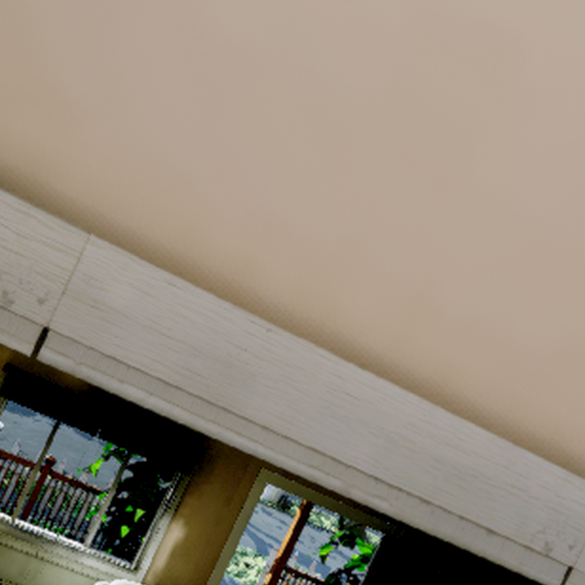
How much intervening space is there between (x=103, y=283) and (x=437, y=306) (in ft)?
1.80

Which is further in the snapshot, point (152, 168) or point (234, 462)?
point (234, 462)

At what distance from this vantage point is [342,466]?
98 cm

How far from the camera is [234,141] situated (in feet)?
3.18

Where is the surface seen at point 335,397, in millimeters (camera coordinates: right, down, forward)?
(65, 175, 980)

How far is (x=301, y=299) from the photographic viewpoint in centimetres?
99

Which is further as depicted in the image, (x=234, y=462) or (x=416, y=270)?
(x=234, y=462)

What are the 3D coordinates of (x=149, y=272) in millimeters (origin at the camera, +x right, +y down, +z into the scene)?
(-218, -26, 902)

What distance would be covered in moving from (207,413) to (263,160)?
401 millimetres

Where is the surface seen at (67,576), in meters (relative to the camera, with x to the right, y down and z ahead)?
(-2.16, 2.71, 5.29)

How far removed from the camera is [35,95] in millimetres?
884

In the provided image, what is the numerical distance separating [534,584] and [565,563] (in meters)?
6.73

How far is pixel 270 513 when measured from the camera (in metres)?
19.7

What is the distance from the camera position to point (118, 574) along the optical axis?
5432mm

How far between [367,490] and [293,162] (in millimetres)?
544

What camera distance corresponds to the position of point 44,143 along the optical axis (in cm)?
88

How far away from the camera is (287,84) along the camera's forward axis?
1.00m

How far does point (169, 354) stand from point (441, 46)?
26.1 inches

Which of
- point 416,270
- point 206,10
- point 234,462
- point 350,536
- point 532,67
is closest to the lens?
point 206,10

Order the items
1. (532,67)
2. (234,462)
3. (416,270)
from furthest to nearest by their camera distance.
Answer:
1. (234,462)
2. (532,67)
3. (416,270)

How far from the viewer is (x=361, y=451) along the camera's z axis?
99 cm

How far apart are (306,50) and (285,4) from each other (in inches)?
2.9

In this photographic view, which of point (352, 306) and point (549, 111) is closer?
point (352, 306)
